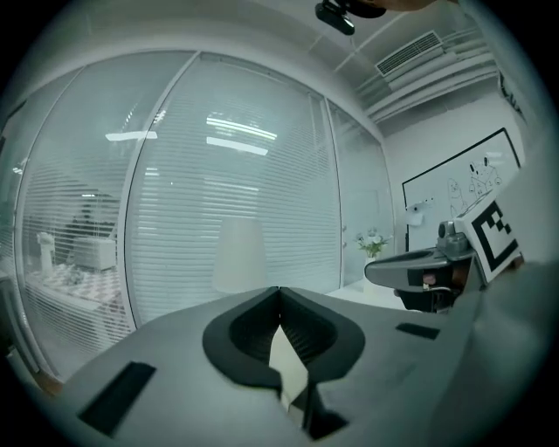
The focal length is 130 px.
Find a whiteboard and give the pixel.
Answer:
(455,179)

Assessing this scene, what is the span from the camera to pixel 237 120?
1.763 ft

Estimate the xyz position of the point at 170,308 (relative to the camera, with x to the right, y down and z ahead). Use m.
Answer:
(-0.411, 0.328, 0.364)

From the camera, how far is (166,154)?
1.300ft

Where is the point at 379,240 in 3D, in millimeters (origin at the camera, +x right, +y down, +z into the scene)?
(506, 91, 570)

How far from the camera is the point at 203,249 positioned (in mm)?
449

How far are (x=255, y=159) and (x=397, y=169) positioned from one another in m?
1.777

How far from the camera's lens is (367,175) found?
1029 mm

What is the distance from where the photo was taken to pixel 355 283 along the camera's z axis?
790mm

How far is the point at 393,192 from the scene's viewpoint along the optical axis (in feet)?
4.179

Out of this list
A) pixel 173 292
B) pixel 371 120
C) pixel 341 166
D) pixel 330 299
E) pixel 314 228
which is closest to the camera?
pixel 330 299

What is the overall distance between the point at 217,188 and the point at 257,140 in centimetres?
30.8

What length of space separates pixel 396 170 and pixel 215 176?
1.957 metres

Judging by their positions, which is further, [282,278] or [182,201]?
[282,278]

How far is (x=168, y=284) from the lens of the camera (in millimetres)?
375

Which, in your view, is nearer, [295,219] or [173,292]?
[173,292]

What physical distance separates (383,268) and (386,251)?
1455 millimetres

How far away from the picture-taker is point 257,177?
0.568 meters
